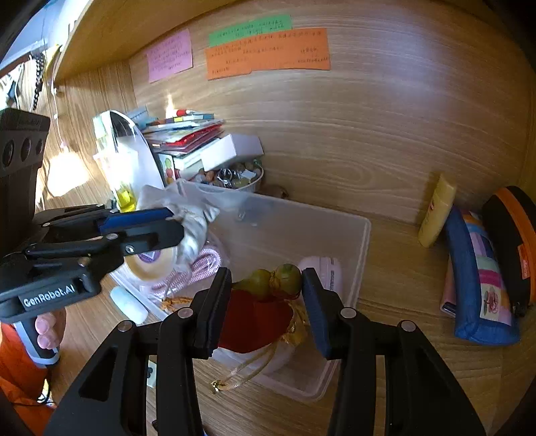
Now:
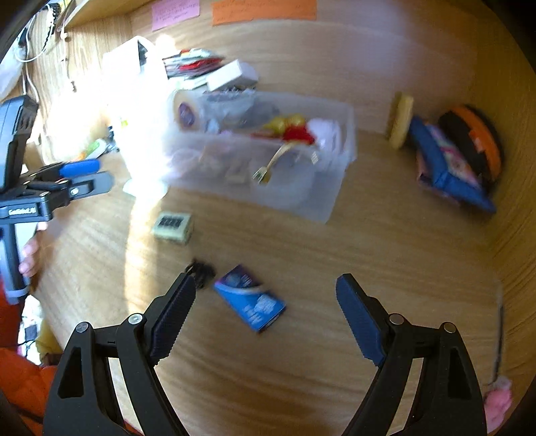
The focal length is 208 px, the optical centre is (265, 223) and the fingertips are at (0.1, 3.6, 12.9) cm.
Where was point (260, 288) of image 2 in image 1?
out of view
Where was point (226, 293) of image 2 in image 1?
out of view
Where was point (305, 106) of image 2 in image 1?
[308, 215]
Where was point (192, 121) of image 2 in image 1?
[155, 258]
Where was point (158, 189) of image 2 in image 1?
[139, 312]
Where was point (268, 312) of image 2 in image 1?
out of view
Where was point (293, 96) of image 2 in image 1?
[293, 203]
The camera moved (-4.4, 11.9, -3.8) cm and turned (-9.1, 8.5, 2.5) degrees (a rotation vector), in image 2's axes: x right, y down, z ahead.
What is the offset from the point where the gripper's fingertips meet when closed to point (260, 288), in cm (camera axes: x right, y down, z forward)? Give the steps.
Match in image 1: out of view, so can't triangulate
Estimated depth ≈ 14.1 cm
Right of the camera ≈ -0.4 cm
Down from the camera ≈ 4.6 cm
Offset = (right, down, depth) − fingertips = (-0.4, 4.6, 14.1) − (0.1, 3.6, 12.9) = (-0.5, 1.0, 1.2) cm
Between the fingers? maybe
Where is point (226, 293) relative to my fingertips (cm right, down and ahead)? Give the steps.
Match in image 1: out of view, so can't triangulate
Estimated depth ≈ 13.9 cm
Right of the camera ≈ -2.8 cm
Down from the camera ≈ 4.9 cm
Offset = (right, down, depth) − fingertips = (-2.8, 4.9, 13.9) − (0.1, 3.6, 12.9) = (-2.9, 1.3, 1.0) cm
Between the fingers? maybe
